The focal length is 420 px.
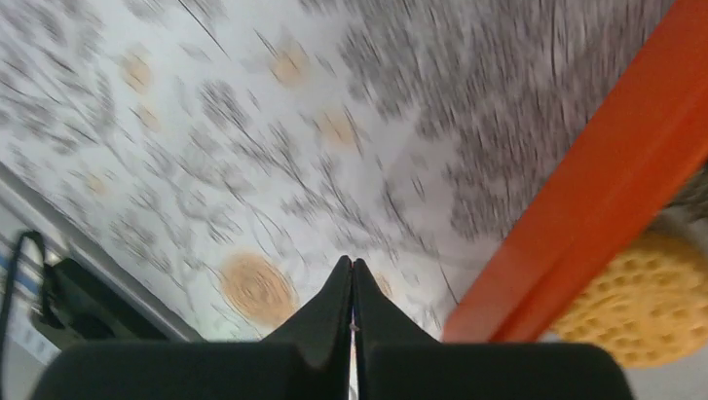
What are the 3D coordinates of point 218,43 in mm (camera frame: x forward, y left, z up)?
(155, 49, 57)

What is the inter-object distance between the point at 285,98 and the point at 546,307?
11.2 centimetres

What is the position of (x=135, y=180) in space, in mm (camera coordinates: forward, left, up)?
(197, 102, 9)

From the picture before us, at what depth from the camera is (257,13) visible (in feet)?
0.478

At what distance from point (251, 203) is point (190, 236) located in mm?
42

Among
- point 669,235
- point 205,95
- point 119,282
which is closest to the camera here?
point 669,235

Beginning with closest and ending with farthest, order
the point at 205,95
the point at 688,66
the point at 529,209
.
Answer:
the point at 688,66, the point at 529,209, the point at 205,95

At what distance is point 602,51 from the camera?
117 mm

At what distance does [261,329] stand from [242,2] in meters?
0.146

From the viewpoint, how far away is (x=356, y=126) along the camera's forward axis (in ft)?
0.491

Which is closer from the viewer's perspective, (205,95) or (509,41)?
(509,41)

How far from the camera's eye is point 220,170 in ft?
0.583

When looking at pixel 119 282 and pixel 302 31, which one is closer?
pixel 302 31

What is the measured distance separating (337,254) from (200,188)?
0.068 meters

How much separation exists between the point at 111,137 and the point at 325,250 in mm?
111

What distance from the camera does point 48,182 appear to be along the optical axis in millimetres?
219

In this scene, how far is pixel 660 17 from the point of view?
0.110 meters

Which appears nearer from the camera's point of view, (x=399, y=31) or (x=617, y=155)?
(x=617, y=155)

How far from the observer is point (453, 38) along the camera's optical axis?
0.421 feet

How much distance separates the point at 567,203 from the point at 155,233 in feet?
0.596

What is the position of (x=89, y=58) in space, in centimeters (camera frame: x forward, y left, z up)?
(17.8, 11.2, 5.9)

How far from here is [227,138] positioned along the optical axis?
17.0 cm

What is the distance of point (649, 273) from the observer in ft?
0.382
